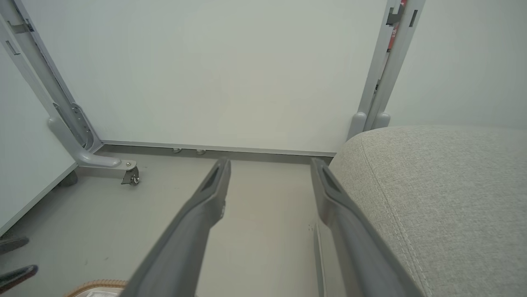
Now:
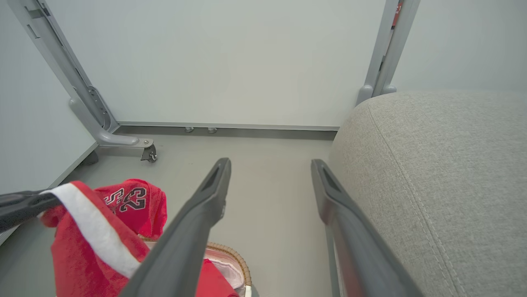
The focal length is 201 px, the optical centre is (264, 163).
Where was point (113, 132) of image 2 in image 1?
[95, 151]
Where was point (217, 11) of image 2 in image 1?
[206, 34]
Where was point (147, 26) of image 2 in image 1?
[134, 45]
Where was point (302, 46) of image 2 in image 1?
[294, 71]
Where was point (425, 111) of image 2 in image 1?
[427, 152]
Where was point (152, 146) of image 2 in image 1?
[135, 168]
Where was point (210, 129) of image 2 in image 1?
[198, 151]
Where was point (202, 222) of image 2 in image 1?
on the gripper
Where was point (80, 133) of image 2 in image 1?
[58, 153]
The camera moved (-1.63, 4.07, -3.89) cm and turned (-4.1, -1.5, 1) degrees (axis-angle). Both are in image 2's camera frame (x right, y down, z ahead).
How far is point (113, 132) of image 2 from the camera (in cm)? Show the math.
In image 1: (95, 151)
Lens distortion: small
Corrected for the turn = (95, 151) rotated by (4.1, 1.5, -1) degrees = (102, 140)
Parallax in x = 102 - 113 = -11 px
Pixels from centre = 102 - 264 = -162 px
Depth = (focal length · move right - pixels from centre · move ahead) / parallax = (201 · (-1.63) - (-162) · (-3.89)) / (-11) = (-327.63 - 630.18) / (-11) = -957.81 / (-11) = 87.1 cm
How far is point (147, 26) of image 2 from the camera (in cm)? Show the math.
In image 1: (134, 45)
Lens distortion: small
Corrected for the turn = (134, 45) rotated by (4.1, 1.5, -1) degrees = (133, 29)
Parallax in x = 133 - 147 = -14 px
Pixels from centre = 133 - 264 = -131 px
Depth = (focal length · move right - pixels from centre · move ahead) / parallax = (201 · (-1.63) - (-131) · (-3.89)) / (-14) = (-327.63 - 509.59) / (-14) = -837.22 / (-14) = 59.8 cm
